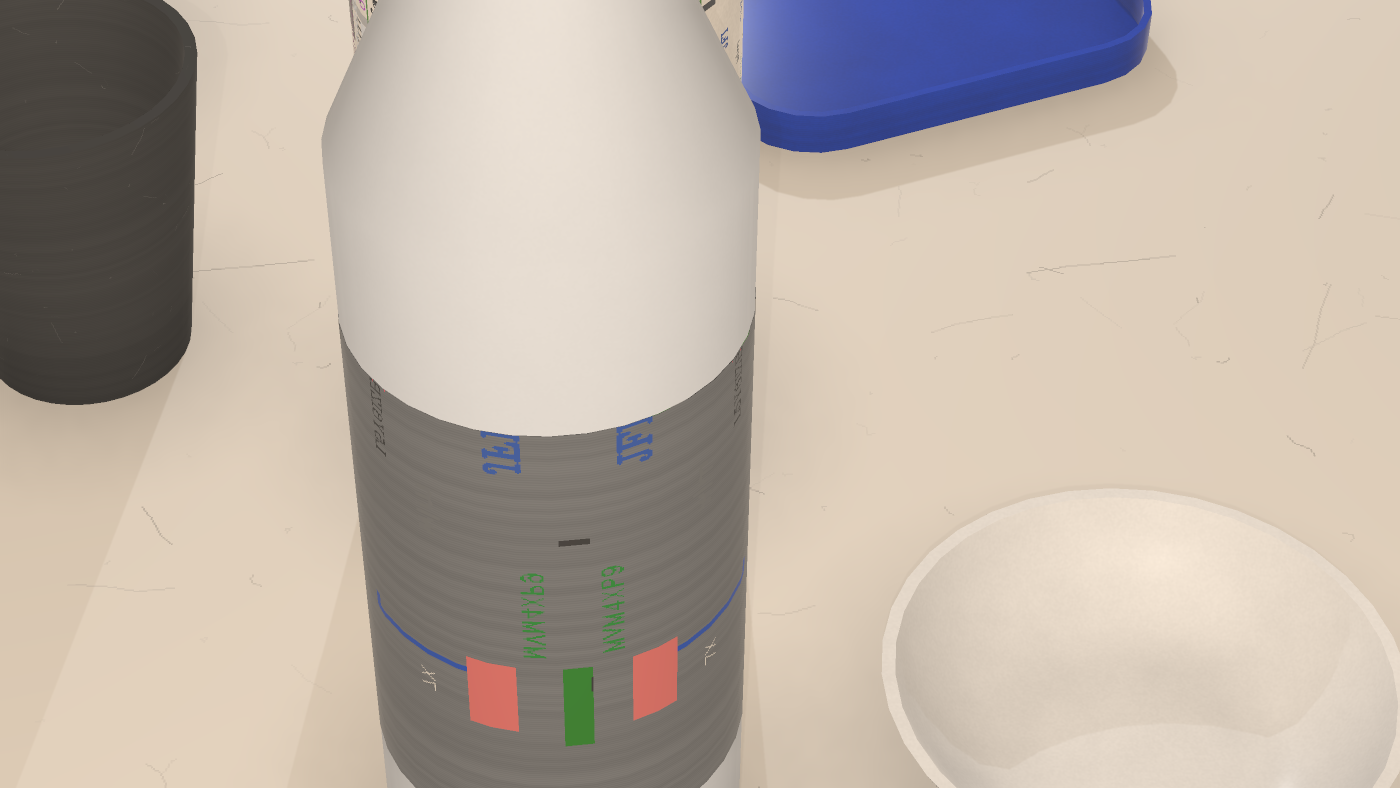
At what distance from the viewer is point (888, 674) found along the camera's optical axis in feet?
1.951

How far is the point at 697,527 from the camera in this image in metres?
0.500

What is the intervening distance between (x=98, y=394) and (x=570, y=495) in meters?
0.251

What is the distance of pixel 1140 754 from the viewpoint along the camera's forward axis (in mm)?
607

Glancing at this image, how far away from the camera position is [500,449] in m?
0.471

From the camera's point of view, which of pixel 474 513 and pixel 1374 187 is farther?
pixel 1374 187

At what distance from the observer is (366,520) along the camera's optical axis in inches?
20.19

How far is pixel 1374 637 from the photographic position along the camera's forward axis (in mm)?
606

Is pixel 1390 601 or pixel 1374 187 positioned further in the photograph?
pixel 1374 187

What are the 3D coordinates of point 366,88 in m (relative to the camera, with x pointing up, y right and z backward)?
(0.051, -0.055, -0.451)

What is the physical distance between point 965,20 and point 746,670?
0.268 m

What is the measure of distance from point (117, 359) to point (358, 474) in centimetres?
19.6

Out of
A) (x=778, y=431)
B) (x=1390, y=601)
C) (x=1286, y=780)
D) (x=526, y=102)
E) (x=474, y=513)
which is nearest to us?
(x=526, y=102)

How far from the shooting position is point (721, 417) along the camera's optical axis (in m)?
0.488

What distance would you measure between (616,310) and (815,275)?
11.29 inches

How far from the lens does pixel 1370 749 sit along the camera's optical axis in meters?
0.590

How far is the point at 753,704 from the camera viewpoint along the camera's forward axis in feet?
2.040

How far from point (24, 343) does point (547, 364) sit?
0.263 meters

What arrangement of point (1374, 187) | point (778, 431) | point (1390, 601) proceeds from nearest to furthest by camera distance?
point (1390, 601) → point (778, 431) → point (1374, 187)

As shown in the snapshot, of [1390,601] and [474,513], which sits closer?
[474,513]

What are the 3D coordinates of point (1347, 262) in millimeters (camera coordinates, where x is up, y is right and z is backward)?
(36, 176, -741)

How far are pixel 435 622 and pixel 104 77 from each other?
0.245 metres

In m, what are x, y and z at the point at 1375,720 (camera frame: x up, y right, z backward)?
(-0.071, 0.147, -0.595)
